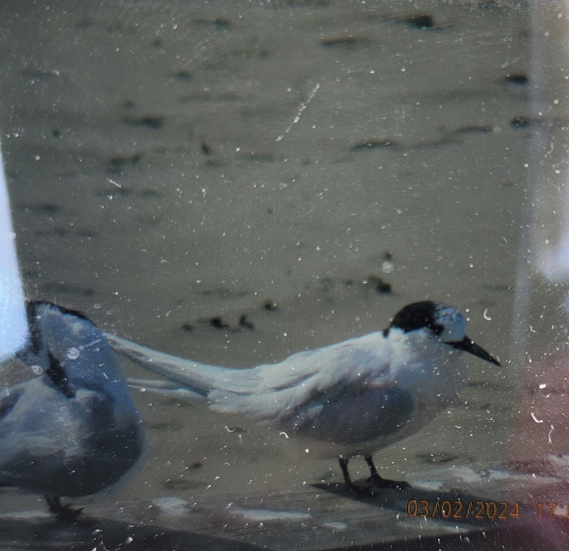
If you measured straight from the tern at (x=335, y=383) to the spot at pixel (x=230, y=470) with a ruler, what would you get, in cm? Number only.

11.7

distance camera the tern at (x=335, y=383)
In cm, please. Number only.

48.8

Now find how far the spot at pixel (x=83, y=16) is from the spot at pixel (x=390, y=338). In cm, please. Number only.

35.4

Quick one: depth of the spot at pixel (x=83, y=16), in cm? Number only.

44.9

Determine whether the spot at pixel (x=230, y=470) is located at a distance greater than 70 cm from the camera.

no

